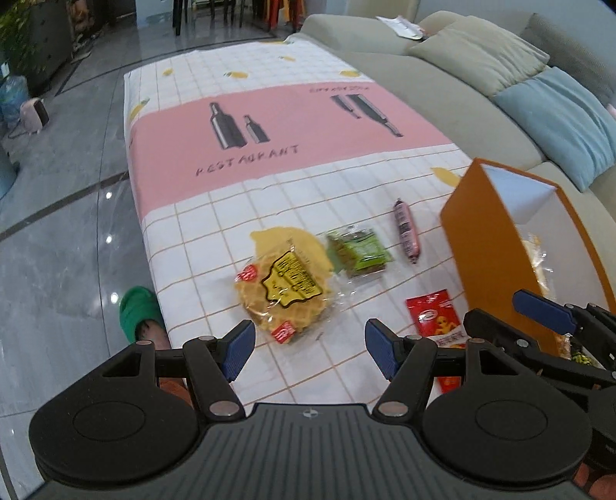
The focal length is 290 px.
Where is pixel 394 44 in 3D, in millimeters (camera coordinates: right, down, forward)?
(350, -877, 909)

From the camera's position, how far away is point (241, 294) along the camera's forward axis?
0.27m

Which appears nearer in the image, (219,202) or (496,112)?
(219,202)

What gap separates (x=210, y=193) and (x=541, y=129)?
3.074 feet

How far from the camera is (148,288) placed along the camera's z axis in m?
0.64

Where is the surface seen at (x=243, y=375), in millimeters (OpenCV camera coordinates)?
(-63, 112, 252)

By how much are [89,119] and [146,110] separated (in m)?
1.21

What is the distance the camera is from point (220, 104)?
49.6cm

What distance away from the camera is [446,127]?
22.59 inches

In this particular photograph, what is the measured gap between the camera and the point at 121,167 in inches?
36.74

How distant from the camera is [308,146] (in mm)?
446

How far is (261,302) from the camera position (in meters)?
0.27

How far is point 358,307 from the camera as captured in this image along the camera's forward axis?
0.30 meters

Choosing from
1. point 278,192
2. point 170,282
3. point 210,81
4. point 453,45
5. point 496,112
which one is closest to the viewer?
point 170,282

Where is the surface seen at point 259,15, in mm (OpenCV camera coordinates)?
(-536, -2618, 2255)

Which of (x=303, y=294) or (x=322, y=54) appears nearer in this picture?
(x=303, y=294)

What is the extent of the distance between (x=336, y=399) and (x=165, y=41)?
10.607ft

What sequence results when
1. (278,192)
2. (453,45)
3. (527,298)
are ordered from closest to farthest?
(527,298) < (278,192) < (453,45)

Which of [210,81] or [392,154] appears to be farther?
[210,81]

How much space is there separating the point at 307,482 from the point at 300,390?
8.94 inches

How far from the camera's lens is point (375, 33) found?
0.88 metres

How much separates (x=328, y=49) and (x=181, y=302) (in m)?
0.95

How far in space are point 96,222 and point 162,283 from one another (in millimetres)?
764
